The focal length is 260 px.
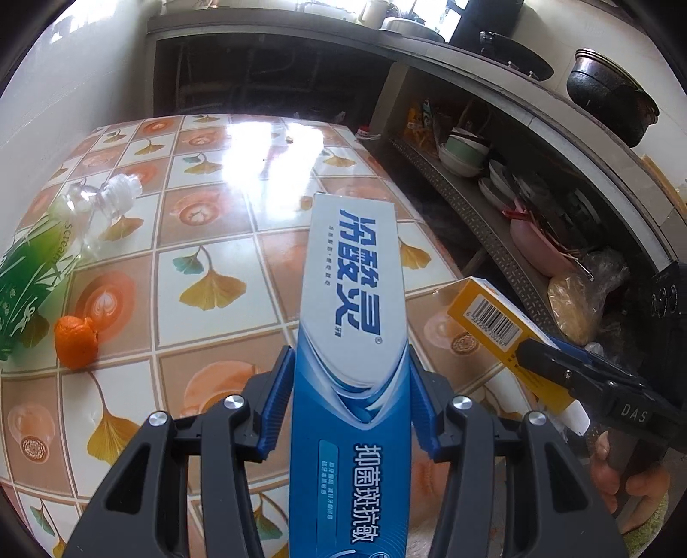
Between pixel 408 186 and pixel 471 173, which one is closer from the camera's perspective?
pixel 471 173

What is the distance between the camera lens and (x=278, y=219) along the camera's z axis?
0.254 metres

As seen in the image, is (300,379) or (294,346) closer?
(300,379)

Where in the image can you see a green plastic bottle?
(30, 266)

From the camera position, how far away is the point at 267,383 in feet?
0.289

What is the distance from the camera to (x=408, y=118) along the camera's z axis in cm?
86.1

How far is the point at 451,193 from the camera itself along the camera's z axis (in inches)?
28.88

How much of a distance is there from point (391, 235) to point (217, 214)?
0.191 meters

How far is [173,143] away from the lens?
0.997 feet

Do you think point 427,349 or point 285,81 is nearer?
point 427,349

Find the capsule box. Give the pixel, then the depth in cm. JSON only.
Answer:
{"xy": [494, 326], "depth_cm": 15.0}

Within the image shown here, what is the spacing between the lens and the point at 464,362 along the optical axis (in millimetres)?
209

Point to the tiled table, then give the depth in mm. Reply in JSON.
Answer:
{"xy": [206, 223], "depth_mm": 225}

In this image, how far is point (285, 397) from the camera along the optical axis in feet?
0.315

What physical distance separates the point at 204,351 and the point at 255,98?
1.417 m

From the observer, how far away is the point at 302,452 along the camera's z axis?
76 millimetres

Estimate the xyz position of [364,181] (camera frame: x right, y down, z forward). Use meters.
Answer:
(0.029, -0.150, 0.346)

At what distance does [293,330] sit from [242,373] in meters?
0.049

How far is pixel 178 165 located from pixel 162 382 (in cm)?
28.1

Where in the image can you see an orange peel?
(75, 341)

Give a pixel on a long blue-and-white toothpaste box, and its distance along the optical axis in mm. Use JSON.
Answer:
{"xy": [352, 301], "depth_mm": 109}

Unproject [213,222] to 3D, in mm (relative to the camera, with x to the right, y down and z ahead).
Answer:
(-126, -65, 228)
